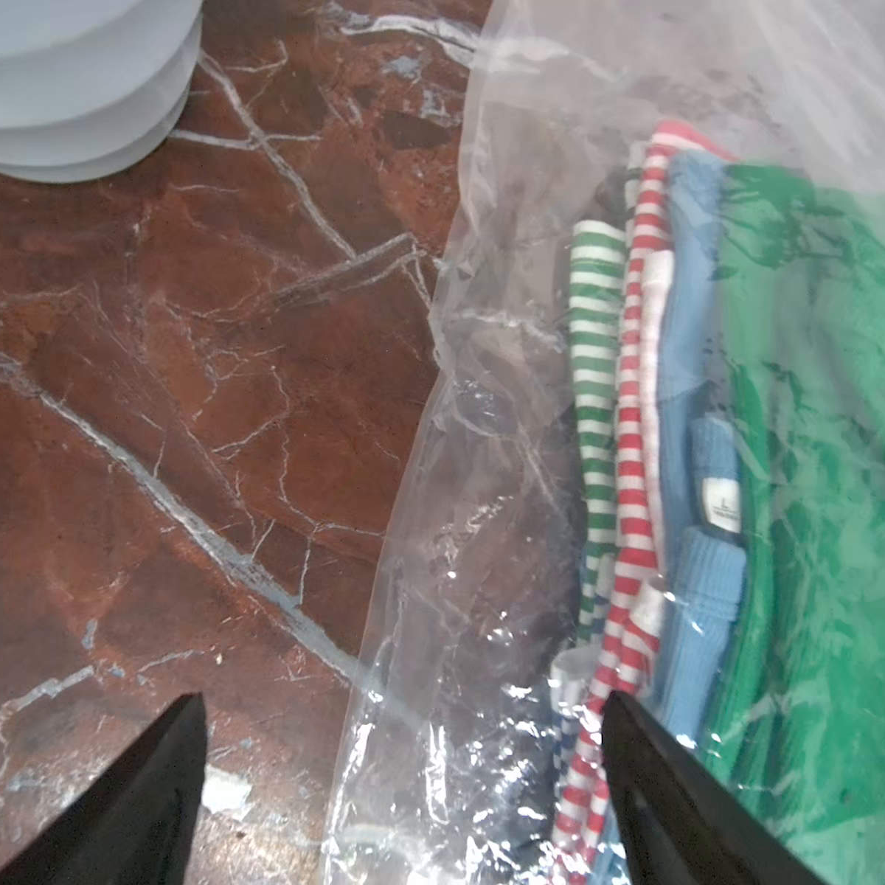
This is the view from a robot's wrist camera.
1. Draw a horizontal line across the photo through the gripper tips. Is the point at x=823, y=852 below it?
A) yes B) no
A
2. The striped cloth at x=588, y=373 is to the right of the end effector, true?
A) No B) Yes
B
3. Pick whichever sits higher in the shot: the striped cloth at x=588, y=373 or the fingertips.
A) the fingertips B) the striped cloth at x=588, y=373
B
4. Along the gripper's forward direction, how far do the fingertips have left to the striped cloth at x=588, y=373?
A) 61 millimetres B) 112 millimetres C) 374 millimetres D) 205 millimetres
B
